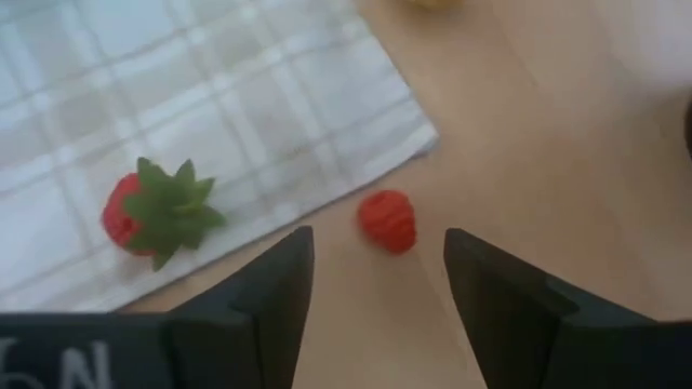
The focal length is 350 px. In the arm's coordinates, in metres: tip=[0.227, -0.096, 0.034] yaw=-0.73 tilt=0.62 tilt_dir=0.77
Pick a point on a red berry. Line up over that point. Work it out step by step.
Red berry: pixel (386, 220)
Spot straight below the gripper: (362, 263)
Offset right in the picture ≈ 0.009 m
Offset up in the picture ≈ 0.016 m
Picture right, in the arm's axes = (cos(yaw), sin(yaw)) = (cos(-0.73), sin(-0.73)) = (0.745, -0.667)
Picture up, in the arm's axes = (-sin(yaw), cos(yaw)) = (0.667, 0.745)
Move = offset right * picture right + offset up * picture up = 0.009 * (0.745, -0.667) + 0.016 * (0.667, 0.745) = (0.017, 0.006) m
Goal = tip + move = (0.227, -0.096) + (0.017, 0.006) = (0.244, -0.090) m
Length of the move = sqrt(0.017^2 + 0.006^2) = 0.018 m
Already lined up (within 0.02 m)? 0.018 < 0.02, so yes
